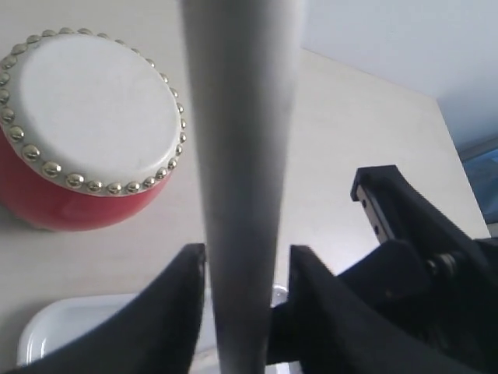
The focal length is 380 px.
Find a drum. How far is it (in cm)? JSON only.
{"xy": [92, 135], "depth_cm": 24.1}
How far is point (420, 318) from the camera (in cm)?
14.0
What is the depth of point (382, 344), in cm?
6.8
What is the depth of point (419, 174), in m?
0.74
